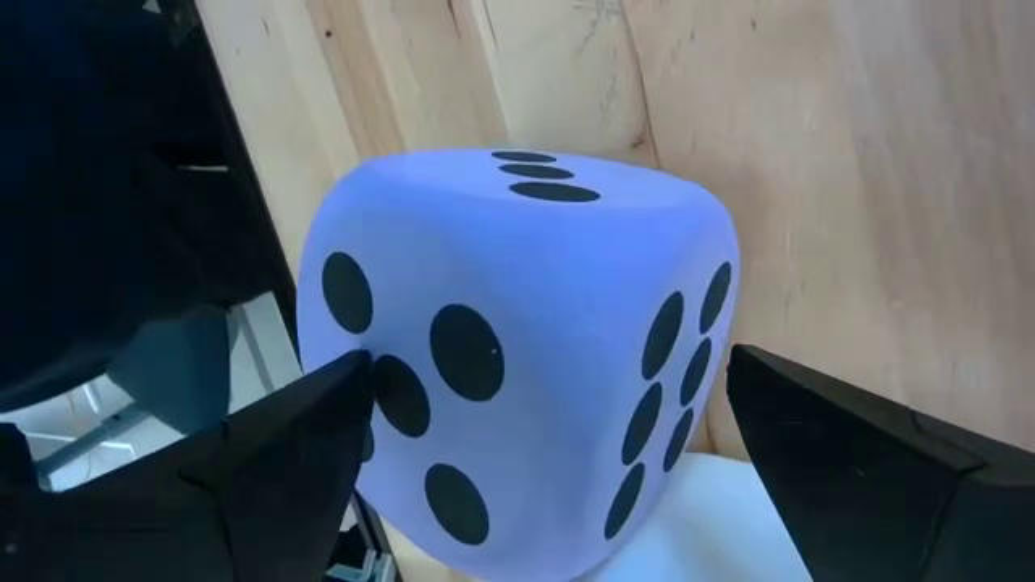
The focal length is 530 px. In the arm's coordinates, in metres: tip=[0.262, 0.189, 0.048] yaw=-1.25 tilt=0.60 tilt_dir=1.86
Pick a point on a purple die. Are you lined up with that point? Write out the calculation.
Purple die: at (518, 324)
Going straight down, the gripper lands at: (565, 376)
Error right in the picture ≈ 0.006 m, after correcting for the viewing angle (in raw pixels, the point is left of the landing spot)
Error up in the picture ≈ 0.022 m
Picture right, in the arm's axes = (cos(yaw), sin(yaw)) = (cos(-1.25), sin(-1.25)) = (0.315, -0.949)
Picture up, in the arm's axes = (-sin(yaw), cos(yaw)) = (0.949, 0.315)
Move = error right · picture right + error up · picture up = 0.006 · (0.315, -0.949) + 0.022 · (0.949, 0.315) = (0.023, 0.001) m
Target = tip + move = (0.262, 0.189) + (0.023, 0.001) = (0.285, 0.190) m
Distance to move = √(0.023² + 0.001²) = 0.023 m
Lined up (within 0.02 m)? 0.023 ≥ 0.02, so no
